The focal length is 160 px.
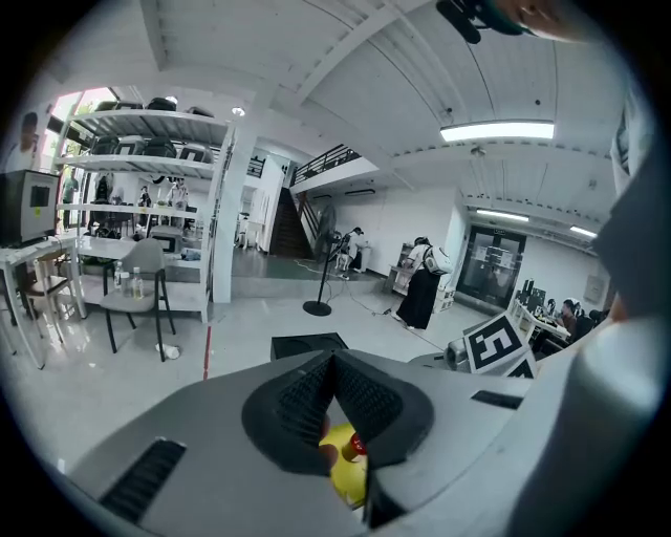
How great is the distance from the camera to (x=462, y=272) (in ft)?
15.66

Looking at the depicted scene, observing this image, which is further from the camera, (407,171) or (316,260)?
(316,260)

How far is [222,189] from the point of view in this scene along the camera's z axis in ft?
4.69

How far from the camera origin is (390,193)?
4132 millimetres

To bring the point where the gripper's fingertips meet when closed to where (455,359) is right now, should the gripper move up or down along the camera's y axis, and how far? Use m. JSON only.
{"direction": "down", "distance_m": 0.053}

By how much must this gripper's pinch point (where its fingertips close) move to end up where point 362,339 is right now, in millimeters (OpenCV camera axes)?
(310, 805, 1694)

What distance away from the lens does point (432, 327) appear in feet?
8.04

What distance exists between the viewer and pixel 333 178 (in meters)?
4.16

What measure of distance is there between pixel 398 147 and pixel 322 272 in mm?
2814

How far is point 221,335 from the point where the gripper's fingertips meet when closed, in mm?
1683

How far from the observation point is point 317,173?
17.572 ft

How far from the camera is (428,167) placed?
8.403ft

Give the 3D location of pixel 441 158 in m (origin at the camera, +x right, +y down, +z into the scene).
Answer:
(1.696, -1.756, 1.953)

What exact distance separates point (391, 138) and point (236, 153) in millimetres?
2329

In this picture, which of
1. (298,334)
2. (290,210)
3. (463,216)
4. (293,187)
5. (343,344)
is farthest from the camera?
(293,187)

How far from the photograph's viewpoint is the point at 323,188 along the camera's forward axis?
206.43 inches

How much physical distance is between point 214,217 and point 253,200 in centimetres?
455.3

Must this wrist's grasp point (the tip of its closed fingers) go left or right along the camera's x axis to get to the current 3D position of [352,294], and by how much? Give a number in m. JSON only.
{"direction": "right", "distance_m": 0.346}

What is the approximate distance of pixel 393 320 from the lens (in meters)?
2.47

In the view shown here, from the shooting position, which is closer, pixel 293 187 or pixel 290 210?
pixel 290 210

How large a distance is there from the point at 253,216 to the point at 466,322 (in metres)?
6.87

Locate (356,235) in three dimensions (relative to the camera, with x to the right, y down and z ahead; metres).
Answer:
(0.556, -0.870, 4.098)

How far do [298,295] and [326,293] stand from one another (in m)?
0.55

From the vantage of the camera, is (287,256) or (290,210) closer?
(287,256)

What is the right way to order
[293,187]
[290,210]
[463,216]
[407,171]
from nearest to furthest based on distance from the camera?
[407,171], [463,216], [290,210], [293,187]

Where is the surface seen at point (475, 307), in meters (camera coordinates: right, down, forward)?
(4.557, 1.291, 4.107)

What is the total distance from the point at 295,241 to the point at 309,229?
1.14 m
